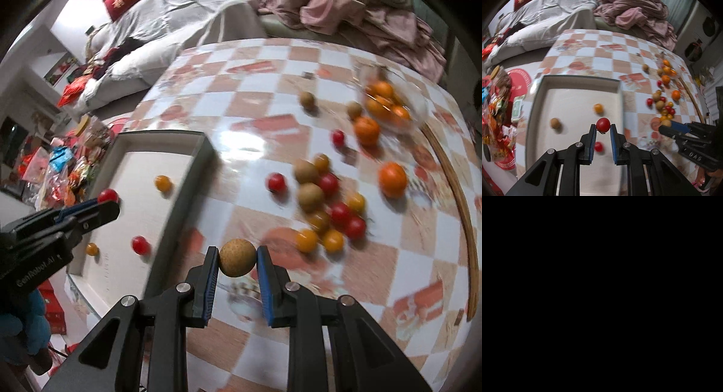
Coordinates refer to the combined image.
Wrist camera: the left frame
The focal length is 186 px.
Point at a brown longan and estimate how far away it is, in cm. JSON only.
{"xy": [237, 261], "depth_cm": 10.8}
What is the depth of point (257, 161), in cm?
21.5
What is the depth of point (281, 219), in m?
0.19
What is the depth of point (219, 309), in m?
0.17
